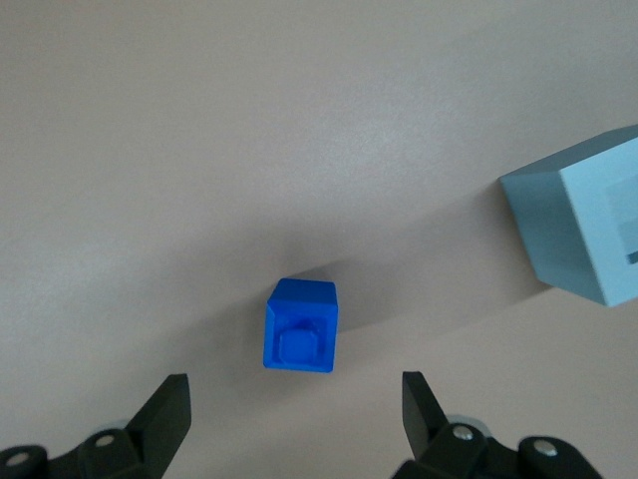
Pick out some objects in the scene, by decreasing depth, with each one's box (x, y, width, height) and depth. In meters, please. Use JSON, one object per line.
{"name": "blue cube", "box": [263, 278, 75, 94], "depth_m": 0.246}
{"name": "blue cube", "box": [500, 125, 138, 181], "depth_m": 0.229}

